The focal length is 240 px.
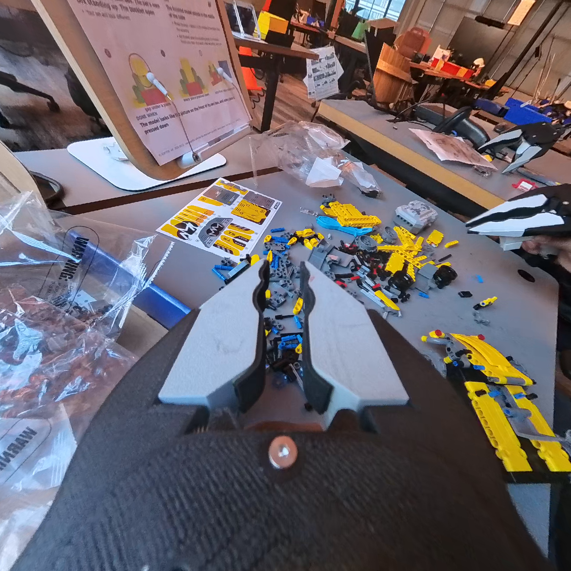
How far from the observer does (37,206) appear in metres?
0.184

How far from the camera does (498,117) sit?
81.53 inches

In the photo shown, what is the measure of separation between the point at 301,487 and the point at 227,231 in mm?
353

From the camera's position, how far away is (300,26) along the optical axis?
13.141ft

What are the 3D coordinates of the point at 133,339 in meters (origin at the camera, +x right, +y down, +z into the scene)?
(-0.144, 0.052, 0.228)

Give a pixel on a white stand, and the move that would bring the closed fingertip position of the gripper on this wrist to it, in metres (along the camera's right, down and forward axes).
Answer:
(160, 77), offset (-0.153, -0.241, 0.142)

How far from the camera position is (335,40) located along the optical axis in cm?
270.0

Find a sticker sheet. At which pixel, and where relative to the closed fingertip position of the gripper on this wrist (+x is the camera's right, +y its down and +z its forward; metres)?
(216, 222), offset (-0.106, -0.082, 0.218)

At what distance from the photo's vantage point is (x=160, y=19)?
0.291m

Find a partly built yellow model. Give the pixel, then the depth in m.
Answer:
(500, 401), 0.237 m

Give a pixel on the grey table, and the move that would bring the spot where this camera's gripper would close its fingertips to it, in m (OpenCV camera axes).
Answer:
(188, 271), offset (-0.120, -0.002, 0.146)

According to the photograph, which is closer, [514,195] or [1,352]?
[1,352]

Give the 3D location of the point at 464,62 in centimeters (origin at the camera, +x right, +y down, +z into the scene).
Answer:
(364.8, -453.2, 487.8)

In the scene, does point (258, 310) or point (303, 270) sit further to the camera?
point (303, 270)

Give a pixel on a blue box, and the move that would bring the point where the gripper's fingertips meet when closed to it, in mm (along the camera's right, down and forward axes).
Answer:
(154, 293), offset (-111, 22, 52)

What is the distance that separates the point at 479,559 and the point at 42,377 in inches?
8.70

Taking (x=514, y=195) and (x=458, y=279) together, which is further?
(x=514, y=195)

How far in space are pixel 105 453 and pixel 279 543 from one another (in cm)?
4.2

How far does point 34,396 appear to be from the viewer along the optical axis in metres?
0.152

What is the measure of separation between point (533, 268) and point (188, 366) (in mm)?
746

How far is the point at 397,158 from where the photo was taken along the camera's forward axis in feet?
2.137

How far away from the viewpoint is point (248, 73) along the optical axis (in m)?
2.913
